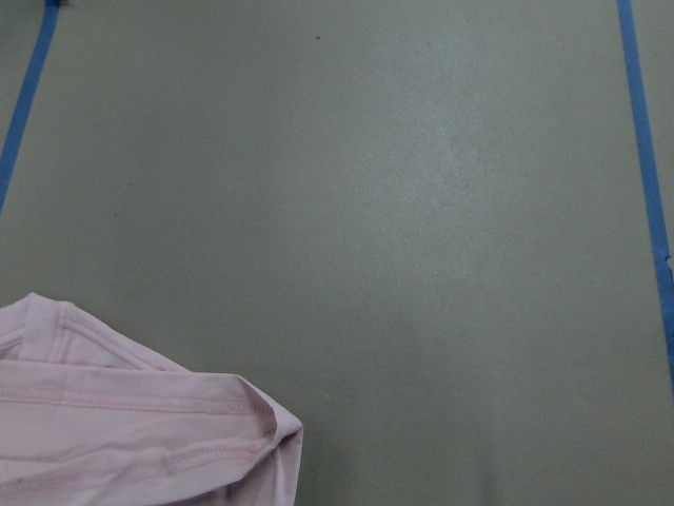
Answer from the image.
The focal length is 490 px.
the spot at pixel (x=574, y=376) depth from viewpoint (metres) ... 0.268
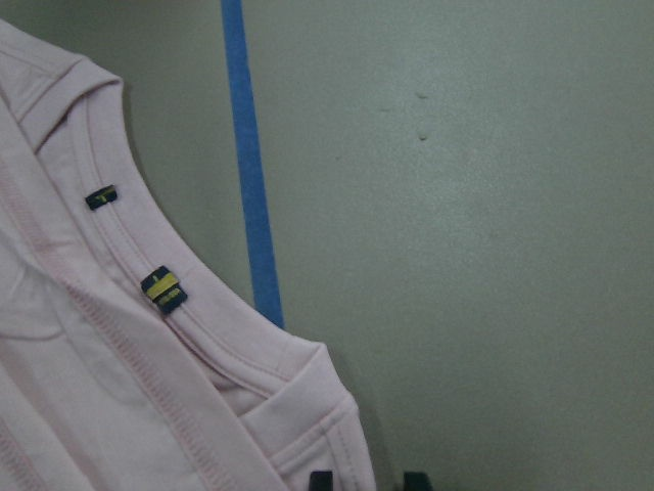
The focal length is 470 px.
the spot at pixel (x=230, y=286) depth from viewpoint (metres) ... 0.184
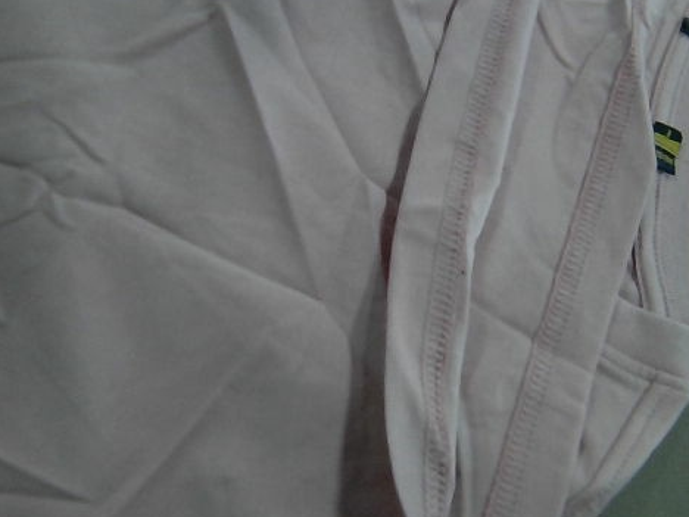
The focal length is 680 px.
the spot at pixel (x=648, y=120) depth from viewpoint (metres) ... 0.223
